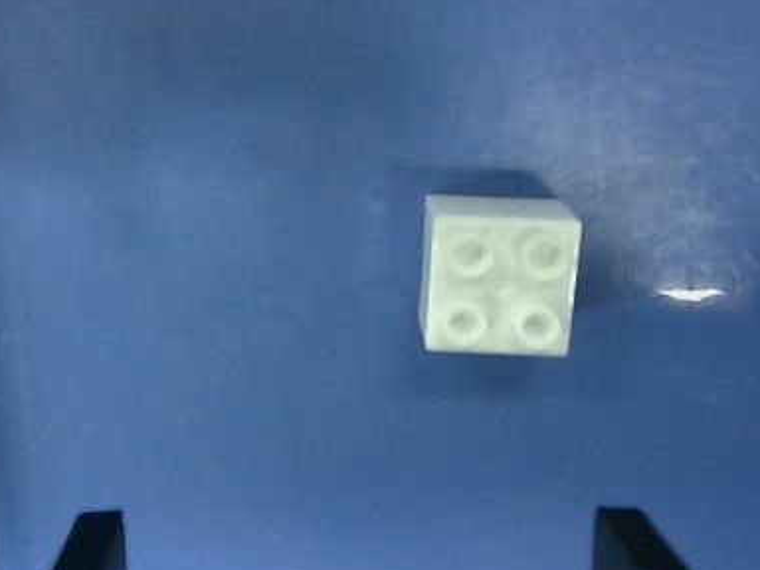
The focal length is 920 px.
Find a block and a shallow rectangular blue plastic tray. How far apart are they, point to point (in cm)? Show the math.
Block: pixel (501, 256), depth ≈ 20.7 cm
Shallow rectangular blue plastic tray: pixel (123, 28), depth ≈ 21.7 cm
Gap across the image ≈ 10.2 cm
Depth gap = 21.7 − 20.7 = 1.0 cm
Total distance = √(gap across the image² + depth gap²) = √(10.2² + 1.0²) = 10.2 cm
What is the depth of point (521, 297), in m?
0.210
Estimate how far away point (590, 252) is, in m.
0.227
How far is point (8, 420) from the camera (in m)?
0.247
